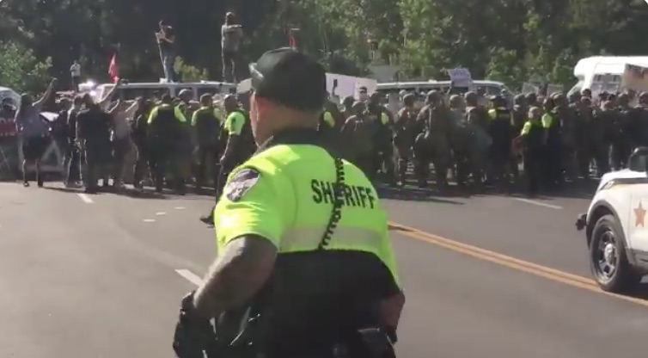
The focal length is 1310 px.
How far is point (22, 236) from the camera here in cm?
1642

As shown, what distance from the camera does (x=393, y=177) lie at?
23.8 metres

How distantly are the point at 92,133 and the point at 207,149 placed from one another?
2.02 m

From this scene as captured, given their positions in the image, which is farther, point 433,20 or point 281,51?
point 433,20

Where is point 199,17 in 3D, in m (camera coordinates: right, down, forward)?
(-5.64, -7.32, 59.31)

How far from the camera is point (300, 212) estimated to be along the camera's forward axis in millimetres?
3375

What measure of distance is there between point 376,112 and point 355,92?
5.77 meters

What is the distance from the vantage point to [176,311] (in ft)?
34.7

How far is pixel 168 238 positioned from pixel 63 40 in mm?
49166

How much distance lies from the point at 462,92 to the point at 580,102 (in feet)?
28.2

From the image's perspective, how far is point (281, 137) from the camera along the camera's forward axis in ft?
11.5

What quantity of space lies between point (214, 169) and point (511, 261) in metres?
10.4

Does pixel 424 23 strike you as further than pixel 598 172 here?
Yes

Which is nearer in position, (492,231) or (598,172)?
(492,231)

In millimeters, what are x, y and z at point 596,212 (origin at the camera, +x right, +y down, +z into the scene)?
(2441, 305, 11719)

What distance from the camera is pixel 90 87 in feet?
107

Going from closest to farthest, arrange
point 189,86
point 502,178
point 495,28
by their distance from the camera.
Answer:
1. point 502,178
2. point 189,86
3. point 495,28

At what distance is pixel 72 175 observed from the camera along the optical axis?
24.1 metres

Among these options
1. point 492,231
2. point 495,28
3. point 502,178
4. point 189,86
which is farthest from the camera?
point 495,28

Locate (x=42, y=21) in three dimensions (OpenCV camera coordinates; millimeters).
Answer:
(-13581, -7609, 63000)

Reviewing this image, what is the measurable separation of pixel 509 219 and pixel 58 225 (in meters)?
6.13

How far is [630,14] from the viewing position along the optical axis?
46688 mm

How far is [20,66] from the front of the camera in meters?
51.8
